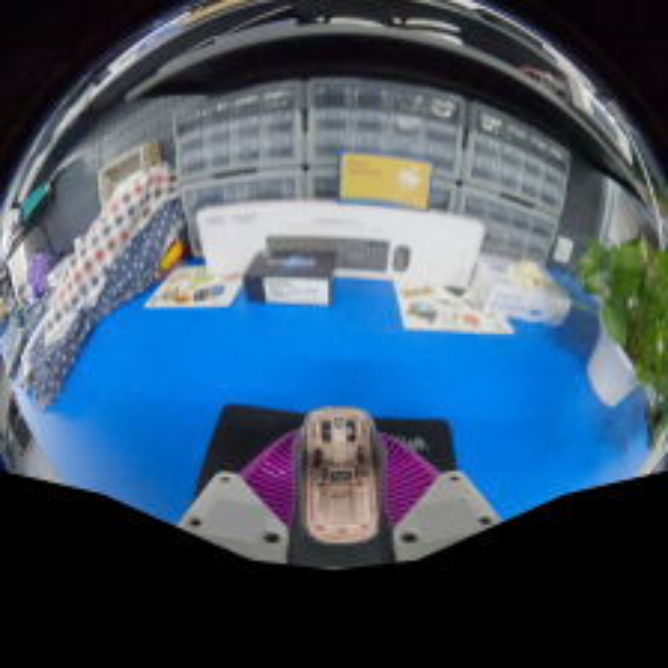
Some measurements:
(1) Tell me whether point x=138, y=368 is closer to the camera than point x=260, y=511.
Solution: No.
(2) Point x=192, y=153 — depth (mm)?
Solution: 381
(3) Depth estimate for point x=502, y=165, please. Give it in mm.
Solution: 343
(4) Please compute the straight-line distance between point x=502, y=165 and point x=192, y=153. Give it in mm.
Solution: 628
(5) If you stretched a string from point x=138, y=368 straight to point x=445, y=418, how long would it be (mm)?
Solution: 436
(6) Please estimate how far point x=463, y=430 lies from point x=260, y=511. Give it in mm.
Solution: 257
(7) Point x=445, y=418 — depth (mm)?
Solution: 271
